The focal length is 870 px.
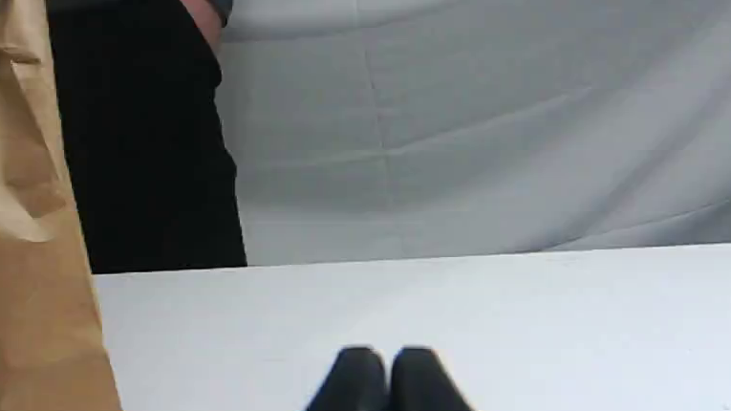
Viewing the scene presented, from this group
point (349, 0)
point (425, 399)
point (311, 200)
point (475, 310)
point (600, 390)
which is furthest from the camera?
point (311, 200)

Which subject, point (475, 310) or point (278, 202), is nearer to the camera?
point (475, 310)

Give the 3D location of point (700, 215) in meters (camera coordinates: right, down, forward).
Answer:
(0.507, 0.015, 1.310)

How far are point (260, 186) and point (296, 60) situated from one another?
0.208 metres

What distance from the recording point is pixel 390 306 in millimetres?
649

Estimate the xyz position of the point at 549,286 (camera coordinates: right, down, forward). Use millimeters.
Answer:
(140, 61, 657)

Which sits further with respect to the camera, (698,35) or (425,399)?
(698,35)

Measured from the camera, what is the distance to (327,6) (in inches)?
44.68

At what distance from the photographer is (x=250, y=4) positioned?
113.6 centimetres

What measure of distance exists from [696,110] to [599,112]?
138 mm

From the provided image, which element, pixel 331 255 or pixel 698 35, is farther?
pixel 331 255

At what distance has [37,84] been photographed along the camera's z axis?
31.5cm

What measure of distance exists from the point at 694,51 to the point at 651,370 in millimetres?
770

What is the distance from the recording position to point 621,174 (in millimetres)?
1278

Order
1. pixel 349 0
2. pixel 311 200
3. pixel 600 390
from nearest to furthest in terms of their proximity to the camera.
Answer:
pixel 600 390 < pixel 349 0 < pixel 311 200

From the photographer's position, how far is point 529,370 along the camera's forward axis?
0.553 m

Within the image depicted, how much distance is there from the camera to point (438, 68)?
3.884 ft

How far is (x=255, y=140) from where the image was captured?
4.085ft

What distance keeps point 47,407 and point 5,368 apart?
0.024 meters

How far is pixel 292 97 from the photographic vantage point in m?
1.207

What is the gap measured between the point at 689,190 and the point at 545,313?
76.5 cm

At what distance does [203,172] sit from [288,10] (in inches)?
12.02

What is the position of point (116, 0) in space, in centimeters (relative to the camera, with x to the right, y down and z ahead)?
(-23.1, -19.0, 81.6)
